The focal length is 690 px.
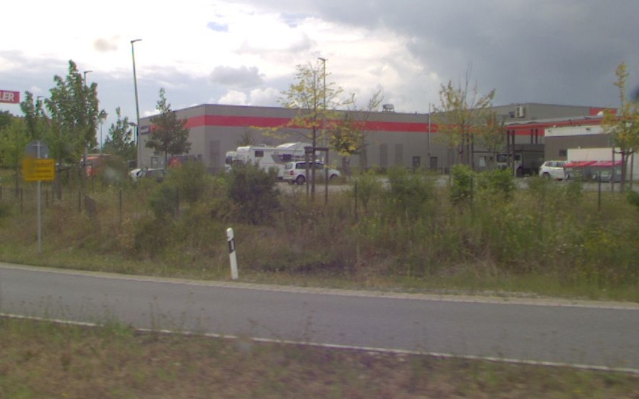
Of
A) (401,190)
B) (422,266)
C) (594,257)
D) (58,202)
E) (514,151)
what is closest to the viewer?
(594,257)

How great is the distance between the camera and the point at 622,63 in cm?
2372

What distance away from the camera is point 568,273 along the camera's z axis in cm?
1481

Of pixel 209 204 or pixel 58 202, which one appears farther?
pixel 58 202

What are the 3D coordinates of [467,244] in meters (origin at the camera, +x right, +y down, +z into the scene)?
(3.45, 1.02, 16.49)

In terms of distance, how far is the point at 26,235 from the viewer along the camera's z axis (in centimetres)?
2473

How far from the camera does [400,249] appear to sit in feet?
53.8

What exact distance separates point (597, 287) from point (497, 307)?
8.35 feet

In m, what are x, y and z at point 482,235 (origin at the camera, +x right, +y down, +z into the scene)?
(3.57, 0.76, 15.65)

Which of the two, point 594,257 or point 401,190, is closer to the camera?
point 594,257

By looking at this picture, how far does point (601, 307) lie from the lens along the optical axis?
10.6 meters

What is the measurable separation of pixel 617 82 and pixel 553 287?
12.9 meters

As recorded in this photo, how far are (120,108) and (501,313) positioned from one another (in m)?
50.7

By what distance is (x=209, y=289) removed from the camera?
12.1 m

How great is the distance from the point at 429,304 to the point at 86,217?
16709 mm

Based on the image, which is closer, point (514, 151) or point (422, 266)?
point (422, 266)

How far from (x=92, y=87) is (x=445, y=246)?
75.4ft

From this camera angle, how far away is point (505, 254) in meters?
15.3

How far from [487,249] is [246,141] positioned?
46348 millimetres

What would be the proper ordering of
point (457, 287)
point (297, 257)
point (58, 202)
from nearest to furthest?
point (457, 287) → point (297, 257) → point (58, 202)

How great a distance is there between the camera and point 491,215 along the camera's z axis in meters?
16.5

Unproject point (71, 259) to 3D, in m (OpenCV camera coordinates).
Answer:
(-6.48, 1.50, 17.70)

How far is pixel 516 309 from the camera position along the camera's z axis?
1029 cm
